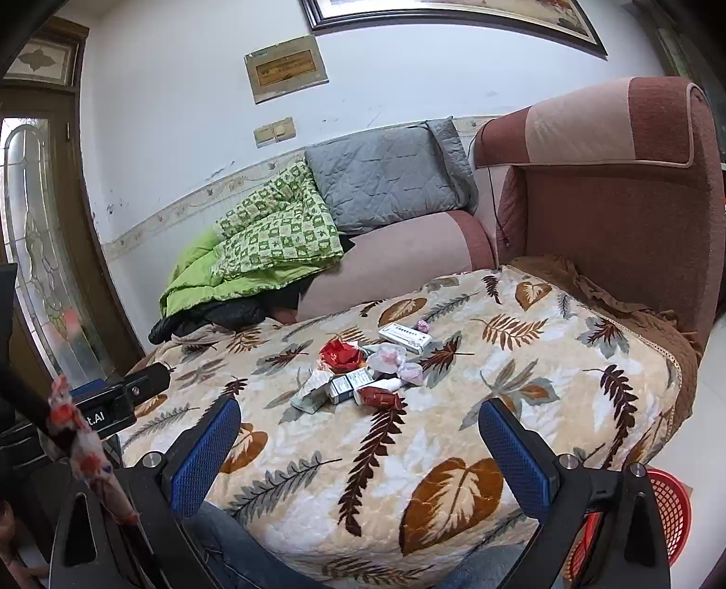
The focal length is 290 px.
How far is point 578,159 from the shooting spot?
0.480 metres

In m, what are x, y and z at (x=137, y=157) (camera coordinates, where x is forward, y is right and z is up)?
(0.901, -1.025, 0.661)

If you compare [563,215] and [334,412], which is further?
[563,215]

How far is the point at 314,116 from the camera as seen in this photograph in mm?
981

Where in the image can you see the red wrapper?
(339, 355)

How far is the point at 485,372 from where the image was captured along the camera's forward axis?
37.5 cm

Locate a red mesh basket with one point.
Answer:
(669, 512)

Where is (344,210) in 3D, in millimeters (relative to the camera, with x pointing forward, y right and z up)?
(934, -63, 281)

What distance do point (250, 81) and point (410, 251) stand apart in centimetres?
98.5

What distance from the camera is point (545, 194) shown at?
0.701 m

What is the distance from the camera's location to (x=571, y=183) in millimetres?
572

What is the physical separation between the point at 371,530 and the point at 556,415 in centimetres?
26.3

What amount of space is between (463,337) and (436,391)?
0.459 feet

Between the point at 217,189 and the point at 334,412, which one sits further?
the point at 217,189

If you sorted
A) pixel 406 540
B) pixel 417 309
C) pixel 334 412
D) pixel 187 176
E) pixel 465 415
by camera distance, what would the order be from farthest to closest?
pixel 187 176 → pixel 417 309 → pixel 334 412 → pixel 465 415 → pixel 406 540

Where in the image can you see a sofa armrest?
[622, 189]

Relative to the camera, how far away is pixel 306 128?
0.994m

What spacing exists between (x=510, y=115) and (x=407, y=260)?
0.606 meters

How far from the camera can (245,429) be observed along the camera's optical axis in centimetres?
37.3

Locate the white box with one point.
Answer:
(406, 337)

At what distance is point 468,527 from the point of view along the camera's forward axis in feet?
0.693
